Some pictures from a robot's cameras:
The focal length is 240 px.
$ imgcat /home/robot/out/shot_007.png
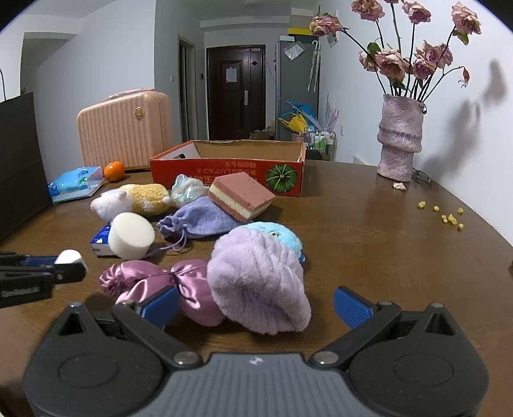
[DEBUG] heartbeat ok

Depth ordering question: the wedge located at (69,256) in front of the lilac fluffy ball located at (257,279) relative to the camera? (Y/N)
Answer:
N
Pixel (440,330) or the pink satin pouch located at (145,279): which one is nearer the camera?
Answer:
pixel (440,330)
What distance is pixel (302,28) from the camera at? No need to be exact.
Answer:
229 cm
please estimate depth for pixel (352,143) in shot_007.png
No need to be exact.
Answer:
155 cm
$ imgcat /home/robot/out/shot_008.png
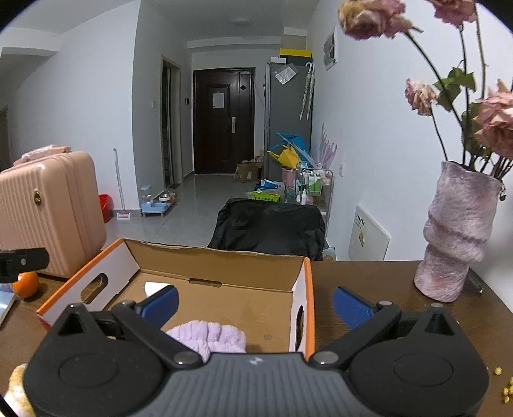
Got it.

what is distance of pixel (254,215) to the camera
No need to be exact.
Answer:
112 cm
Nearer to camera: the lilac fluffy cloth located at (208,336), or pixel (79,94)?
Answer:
the lilac fluffy cloth located at (208,336)
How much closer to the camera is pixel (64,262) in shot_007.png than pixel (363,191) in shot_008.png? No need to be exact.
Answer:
106 cm
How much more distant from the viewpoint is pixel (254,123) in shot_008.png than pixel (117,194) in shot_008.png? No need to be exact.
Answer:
173 cm
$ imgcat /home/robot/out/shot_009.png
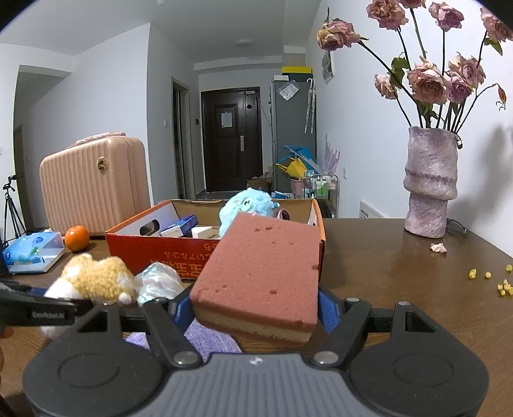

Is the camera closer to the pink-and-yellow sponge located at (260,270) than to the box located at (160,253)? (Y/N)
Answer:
Y
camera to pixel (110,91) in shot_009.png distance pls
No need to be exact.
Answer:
217 cm
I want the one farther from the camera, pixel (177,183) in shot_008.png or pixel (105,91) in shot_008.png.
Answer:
pixel (177,183) in shot_008.png
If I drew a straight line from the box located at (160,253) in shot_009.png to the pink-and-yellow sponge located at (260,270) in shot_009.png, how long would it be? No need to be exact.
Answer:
23 cm
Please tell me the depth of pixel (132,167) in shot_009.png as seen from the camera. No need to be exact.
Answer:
49 cm
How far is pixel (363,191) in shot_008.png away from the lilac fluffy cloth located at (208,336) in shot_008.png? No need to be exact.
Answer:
124 cm
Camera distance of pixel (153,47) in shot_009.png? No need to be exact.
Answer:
212 cm
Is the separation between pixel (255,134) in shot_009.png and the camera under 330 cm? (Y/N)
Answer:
N
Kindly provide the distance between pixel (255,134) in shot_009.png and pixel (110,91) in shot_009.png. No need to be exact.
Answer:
291 cm
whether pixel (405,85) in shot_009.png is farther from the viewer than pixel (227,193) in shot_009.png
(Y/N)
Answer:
N
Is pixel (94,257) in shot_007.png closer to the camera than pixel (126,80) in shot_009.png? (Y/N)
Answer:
Y
